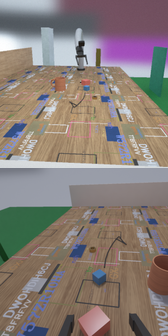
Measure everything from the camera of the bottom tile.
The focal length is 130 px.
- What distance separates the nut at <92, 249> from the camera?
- 526 millimetres.
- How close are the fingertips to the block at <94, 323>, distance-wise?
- 124 millimetres.
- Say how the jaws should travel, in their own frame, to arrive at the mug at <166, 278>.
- Right by 169 millimetres, up by 2 millimetres, forward by 157 millimetres.
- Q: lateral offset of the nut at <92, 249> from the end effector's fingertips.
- Left by 12 millimetres.
